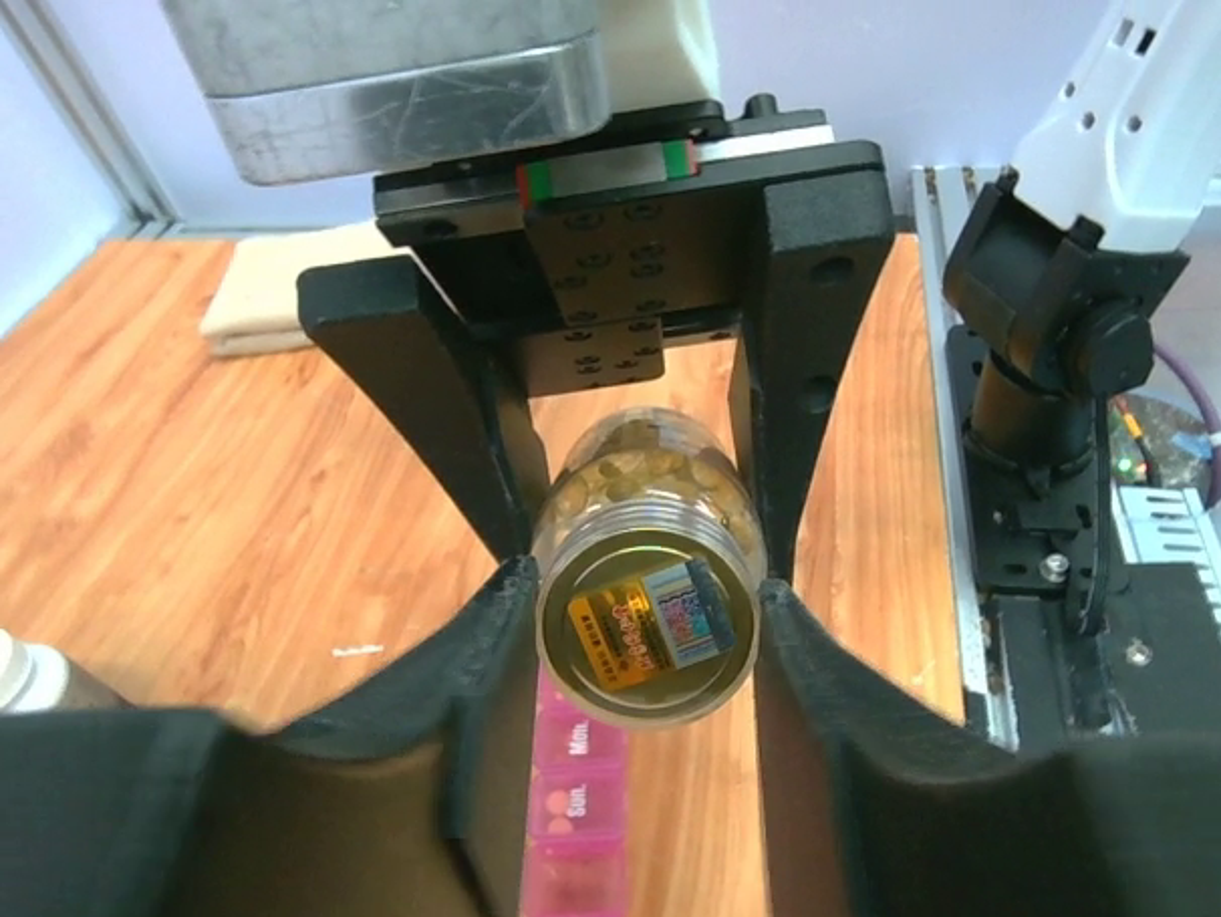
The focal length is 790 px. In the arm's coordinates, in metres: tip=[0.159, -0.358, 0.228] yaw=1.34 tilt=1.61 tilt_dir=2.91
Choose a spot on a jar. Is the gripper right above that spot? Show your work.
Jar: at (647, 545)
Going straight down, the gripper lands at: (653, 588)
Error right in the image ≈ 0.002 m
Error up in the image ≈ -0.004 m
Image right, in the arm's axes = (cos(yaw), sin(yaw)) = (cos(1.34), sin(1.34)) = (0.229, 0.973)
Image up, in the arm's axes = (-sin(yaw), cos(yaw)) = (-0.973, 0.229)
Move = error right × image right + error up × image up = 0.002 × (0.229, 0.973) + (-0.004) × (-0.973, 0.229) = (0.004, 0.001) m
Target = tip + move = (0.159, -0.358) + (0.004, 0.001) = (0.163, -0.357) m
Length of the move = √(0.004² + 0.001²) = 0.004 m
Lined up (within 0.02 m)? 0.004 < 0.02, so yes
